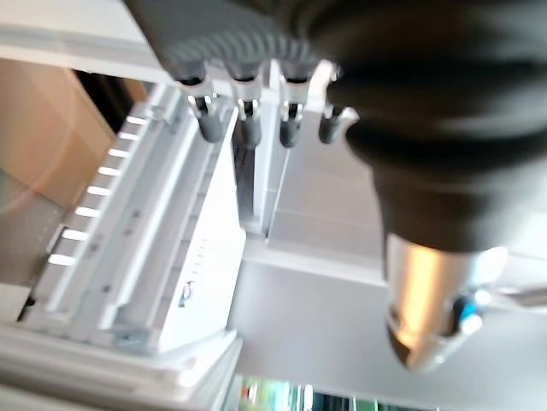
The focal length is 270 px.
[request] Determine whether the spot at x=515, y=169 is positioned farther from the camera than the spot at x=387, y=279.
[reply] No.
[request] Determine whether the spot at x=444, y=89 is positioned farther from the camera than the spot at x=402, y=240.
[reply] No.
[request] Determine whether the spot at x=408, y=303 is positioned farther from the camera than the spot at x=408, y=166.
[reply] Yes.
